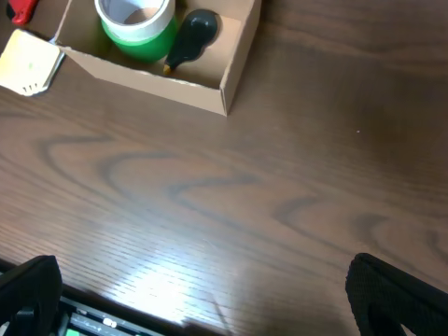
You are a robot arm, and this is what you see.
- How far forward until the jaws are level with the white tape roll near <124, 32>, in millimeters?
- 264 millimeters
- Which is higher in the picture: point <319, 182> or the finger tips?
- point <319, 182>
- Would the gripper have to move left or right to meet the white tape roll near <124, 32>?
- left
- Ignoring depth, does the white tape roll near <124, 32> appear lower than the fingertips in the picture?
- no
